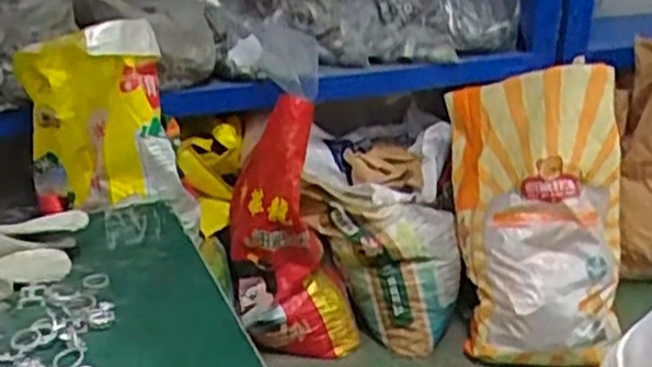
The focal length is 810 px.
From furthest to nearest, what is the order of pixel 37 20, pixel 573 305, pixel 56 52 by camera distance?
1. pixel 573 305
2. pixel 37 20
3. pixel 56 52

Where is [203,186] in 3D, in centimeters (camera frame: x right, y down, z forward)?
(-27.3, 0.7, 179.4)

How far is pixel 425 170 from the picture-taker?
2088 mm

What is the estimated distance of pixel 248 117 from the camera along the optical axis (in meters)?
1.838

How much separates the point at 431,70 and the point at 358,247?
46.6 centimetres

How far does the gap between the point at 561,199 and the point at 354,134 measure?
0.601m

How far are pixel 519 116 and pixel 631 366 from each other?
147.9 cm

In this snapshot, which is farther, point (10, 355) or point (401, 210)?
point (401, 210)

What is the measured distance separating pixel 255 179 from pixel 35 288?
1058 millimetres

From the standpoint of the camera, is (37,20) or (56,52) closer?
(56,52)

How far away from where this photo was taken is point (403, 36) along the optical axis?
77.73 inches

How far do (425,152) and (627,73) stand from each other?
517mm

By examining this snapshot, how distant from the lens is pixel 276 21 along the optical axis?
71.95 inches

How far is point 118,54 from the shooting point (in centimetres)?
145.4

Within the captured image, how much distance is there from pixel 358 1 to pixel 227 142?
489 mm

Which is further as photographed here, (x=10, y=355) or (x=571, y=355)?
(x=571, y=355)

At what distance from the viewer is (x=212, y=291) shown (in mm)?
627

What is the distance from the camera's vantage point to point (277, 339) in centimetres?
177.3

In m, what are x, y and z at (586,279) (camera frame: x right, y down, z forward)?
(0.547, 0.203, 1.744)

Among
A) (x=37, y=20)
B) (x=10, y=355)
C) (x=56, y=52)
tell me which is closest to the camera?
(x=10, y=355)

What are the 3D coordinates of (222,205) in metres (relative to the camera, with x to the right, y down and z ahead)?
(-0.233, 0.050, 1.828)

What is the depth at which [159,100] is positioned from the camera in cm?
164.0

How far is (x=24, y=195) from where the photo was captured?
214.4 cm
